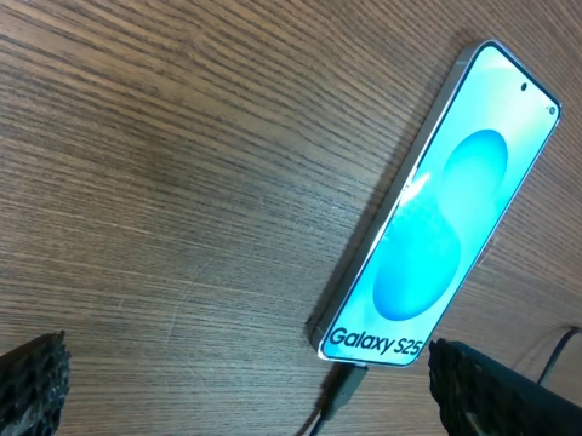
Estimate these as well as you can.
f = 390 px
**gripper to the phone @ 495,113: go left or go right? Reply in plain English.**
From the hand's current position, the phone @ 495,113 is to the right.

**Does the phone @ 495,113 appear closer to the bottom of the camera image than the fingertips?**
No.

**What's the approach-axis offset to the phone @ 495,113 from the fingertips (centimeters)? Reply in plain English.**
The approach depth from the fingertips to the phone @ 495,113 is about 9.3 centimeters.

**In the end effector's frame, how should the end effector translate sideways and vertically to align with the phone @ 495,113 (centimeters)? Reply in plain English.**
To line the gripper up with the phone @ 495,113 in its own frame, it should move 9.8 centimeters right and 4.1 centimeters up.

